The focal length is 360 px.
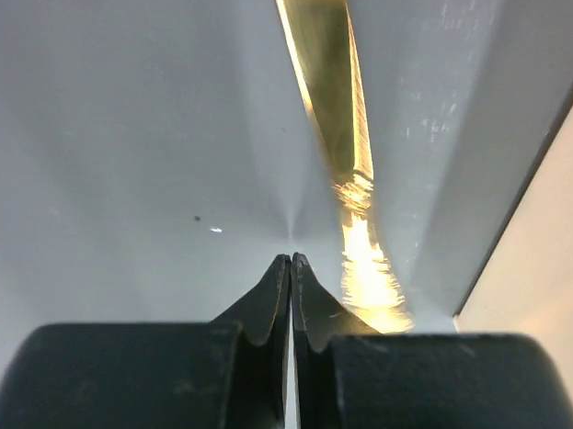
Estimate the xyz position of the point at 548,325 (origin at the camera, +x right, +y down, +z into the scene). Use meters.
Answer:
(0.094, 0.040, 0.126)

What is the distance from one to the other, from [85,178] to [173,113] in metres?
0.049

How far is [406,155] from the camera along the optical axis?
5.28 inches

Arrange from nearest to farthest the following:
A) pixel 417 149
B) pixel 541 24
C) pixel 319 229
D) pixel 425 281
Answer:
pixel 541 24 < pixel 417 149 < pixel 319 229 < pixel 425 281

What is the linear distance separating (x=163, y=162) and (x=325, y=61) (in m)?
0.070

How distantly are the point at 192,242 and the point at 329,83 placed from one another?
0.091 metres

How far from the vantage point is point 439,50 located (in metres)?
0.111

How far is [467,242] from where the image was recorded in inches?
6.35

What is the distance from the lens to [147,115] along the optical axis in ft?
0.410

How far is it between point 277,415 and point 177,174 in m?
0.095

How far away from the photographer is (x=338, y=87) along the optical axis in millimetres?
118

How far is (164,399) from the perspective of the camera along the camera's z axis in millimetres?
30

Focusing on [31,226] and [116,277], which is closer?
[31,226]

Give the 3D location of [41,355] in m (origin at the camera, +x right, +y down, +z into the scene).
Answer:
(-0.023, 0.013, 0.033)

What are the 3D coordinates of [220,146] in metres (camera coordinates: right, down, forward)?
(-0.024, -0.025, 0.133)

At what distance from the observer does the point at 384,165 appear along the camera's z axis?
13.7 centimetres

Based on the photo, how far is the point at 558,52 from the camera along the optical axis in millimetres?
111

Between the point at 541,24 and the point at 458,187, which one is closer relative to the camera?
the point at 541,24

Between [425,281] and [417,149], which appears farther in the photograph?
[425,281]

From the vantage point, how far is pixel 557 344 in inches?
4.79

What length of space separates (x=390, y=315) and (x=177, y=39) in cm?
16.4

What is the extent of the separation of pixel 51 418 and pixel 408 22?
12.1 centimetres

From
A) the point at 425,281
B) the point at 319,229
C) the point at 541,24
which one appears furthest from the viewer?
the point at 425,281
